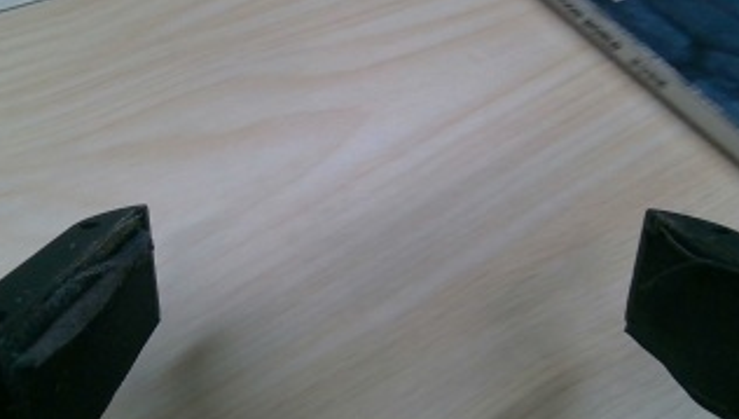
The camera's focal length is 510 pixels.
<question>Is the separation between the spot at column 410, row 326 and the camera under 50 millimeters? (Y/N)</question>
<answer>N</answer>
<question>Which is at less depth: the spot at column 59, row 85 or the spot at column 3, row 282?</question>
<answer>The spot at column 3, row 282</answer>
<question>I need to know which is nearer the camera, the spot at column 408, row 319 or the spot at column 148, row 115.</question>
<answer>The spot at column 408, row 319</answer>
